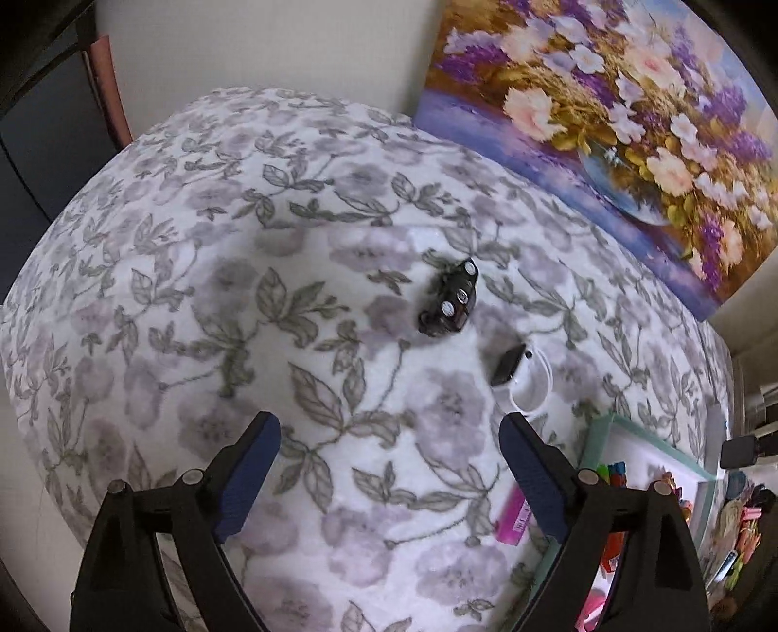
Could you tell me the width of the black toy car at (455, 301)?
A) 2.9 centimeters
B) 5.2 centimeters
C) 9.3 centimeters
A
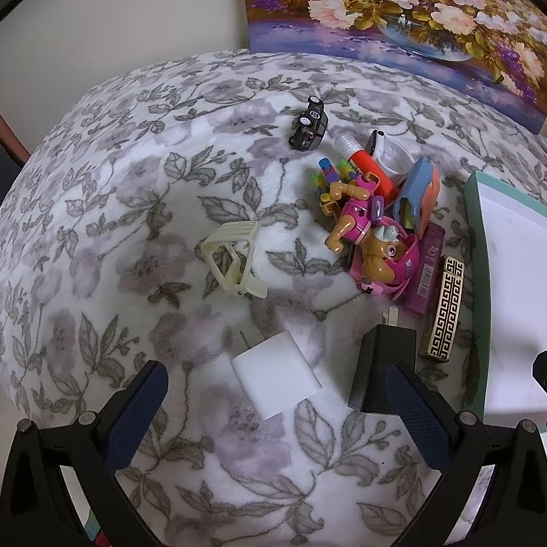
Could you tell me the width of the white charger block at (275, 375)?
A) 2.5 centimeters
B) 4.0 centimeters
B
